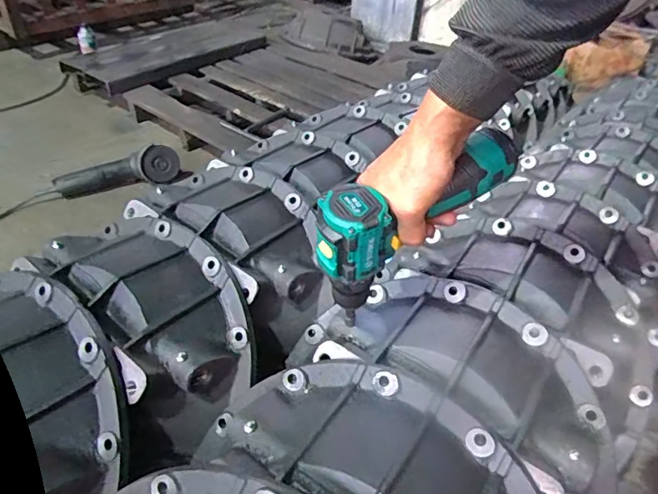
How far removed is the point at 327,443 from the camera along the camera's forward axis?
1.408 ft

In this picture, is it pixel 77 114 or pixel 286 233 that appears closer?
pixel 286 233

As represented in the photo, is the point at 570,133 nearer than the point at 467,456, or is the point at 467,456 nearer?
the point at 467,456

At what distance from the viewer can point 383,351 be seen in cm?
51.8

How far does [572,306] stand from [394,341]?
0.232 m

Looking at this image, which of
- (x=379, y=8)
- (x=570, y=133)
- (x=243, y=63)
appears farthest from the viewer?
(x=379, y=8)

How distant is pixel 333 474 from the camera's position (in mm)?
407

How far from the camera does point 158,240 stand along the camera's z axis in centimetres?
63.9

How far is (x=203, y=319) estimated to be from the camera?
57.1 centimetres

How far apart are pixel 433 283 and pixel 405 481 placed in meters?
0.249

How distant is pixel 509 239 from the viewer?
2.184ft

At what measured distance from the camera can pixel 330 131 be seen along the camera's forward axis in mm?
881

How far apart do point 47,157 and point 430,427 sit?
126.6cm

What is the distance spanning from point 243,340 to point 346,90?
127.6cm

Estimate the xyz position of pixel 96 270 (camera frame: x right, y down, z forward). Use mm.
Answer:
(-278, 28, 579)

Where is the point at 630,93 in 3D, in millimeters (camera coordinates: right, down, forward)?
(751, -381, 1202)

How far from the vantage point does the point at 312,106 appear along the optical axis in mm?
1547

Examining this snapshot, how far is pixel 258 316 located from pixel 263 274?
55 mm

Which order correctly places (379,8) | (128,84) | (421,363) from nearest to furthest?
(421,363) < (128,84) < (379,8)

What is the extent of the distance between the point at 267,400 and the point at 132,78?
1.310 m

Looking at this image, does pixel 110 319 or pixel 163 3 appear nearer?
pixel 110 319

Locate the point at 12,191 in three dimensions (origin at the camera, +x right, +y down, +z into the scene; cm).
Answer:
(-76.2, -13.3, 116.3)

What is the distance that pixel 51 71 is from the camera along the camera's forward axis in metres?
1.616
